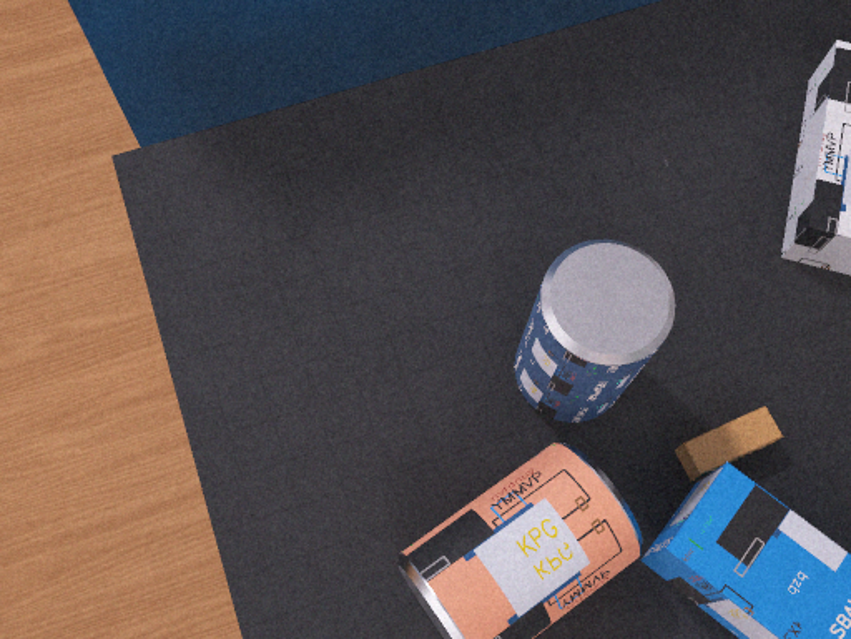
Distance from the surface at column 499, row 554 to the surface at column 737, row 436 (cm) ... 17 cm
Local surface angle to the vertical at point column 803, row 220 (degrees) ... 1 degree
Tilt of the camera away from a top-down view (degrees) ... 20 degrees
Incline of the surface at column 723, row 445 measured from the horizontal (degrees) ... 0 degrees
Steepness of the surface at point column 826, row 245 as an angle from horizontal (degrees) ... 90 degrees
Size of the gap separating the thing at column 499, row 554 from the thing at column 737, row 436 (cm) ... 6 cm
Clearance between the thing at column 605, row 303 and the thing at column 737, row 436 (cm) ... 4 cm
